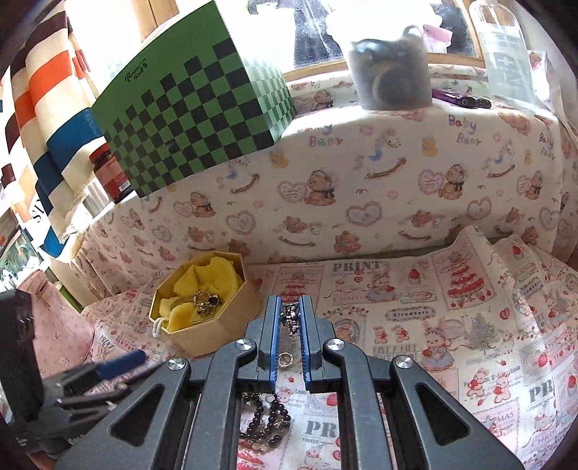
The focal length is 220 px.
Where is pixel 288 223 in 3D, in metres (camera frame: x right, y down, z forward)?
(-0.001, -0.022, 0.233)

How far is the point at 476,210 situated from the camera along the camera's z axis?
17.1 cm

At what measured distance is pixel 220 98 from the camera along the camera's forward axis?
0.13m

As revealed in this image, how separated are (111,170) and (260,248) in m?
0.28

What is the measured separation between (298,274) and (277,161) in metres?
0.13

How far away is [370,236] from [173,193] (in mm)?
226

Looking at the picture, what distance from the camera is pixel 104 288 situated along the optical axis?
457 mm

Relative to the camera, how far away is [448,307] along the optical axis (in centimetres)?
15.2

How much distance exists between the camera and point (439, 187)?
169 mm

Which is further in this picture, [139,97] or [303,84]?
[303,84]

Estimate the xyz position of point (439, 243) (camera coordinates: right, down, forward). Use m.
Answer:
(0.169, -0.001, 0.209)

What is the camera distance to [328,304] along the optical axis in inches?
8.05

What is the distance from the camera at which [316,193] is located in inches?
7.91

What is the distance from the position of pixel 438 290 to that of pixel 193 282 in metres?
0.27

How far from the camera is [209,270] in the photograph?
0.848ft

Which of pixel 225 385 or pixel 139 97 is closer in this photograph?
pixel 225 385

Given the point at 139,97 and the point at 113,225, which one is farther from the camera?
the point at 113,225

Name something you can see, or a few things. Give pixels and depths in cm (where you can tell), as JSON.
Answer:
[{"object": "black bead bracelet", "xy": [265, 415]}, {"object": "green checkered box", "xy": [195, 119], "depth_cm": 14.4}, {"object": "grey container", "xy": [391, 75], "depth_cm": 13.3}, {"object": "small ring", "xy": [284, 359]}, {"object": "octagonal cardboard box", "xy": [216, 337], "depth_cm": 18.3}, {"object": "small dark metal charm", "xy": [291, 319]}]
